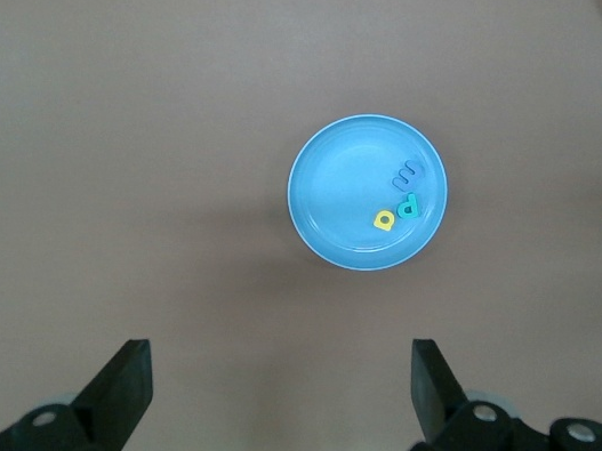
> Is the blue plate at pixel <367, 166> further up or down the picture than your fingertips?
Up.
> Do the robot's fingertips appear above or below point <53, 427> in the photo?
Above.
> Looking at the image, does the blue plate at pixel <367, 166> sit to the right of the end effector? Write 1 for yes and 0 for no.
1
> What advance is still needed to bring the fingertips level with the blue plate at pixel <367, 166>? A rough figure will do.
40 cm.
